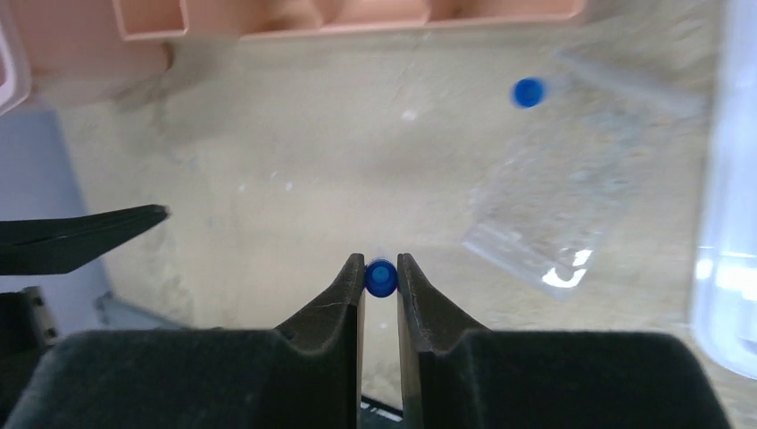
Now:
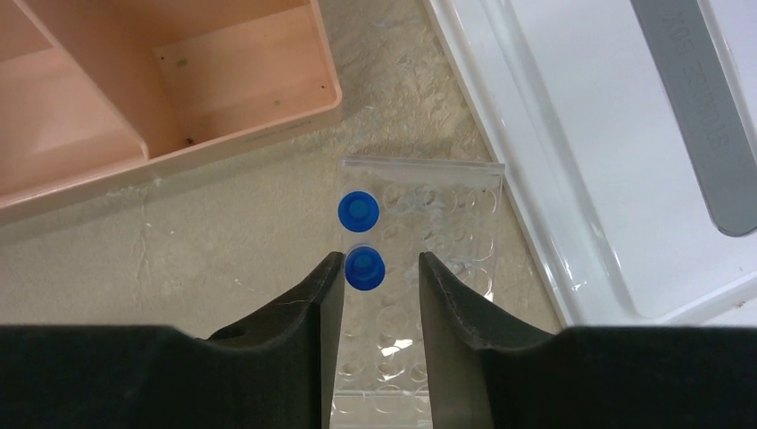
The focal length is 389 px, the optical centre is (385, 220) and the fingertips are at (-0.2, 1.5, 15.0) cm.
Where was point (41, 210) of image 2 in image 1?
[357, 36]
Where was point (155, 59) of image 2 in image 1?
out of view
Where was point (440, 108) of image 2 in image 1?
[686, 38]
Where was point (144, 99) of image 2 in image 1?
out of view
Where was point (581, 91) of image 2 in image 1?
out of view
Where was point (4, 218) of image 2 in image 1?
[339, 36]
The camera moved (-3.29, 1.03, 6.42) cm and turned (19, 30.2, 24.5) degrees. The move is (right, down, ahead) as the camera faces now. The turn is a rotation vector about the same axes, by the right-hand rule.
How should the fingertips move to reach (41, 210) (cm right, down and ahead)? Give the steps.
Same point in image 1: (357, 36)
Lens distortion: small, but the shift is too small to rely on once the turn is undone
Depth ~ 18.3 cm
Right of the camera ~ -16.5 cm
Down from the camera ~ -0.5 cm
Offset = (right, down, depth) - fingertips = (-16.5, -0.5, 18.3) - (-0.2, 1.5, 15.0) = (-16.3, -2.0, 3.3) cm
Between the fingers? no
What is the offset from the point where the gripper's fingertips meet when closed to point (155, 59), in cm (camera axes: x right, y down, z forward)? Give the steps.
Same point in image 1: out of view, so can't triangulate
Depth ~ 18.6 cm
Right of the camera ~ -11.2 cm
Down from the camera ~ -7.8 cm
Offset = (right, down, depth) - fingertips = (-11.2, -7.8, 18.6) - (-0.2, 1.5, 15.0) = (-11.0, -9.3, 3.6) cm
Between the fingers? no
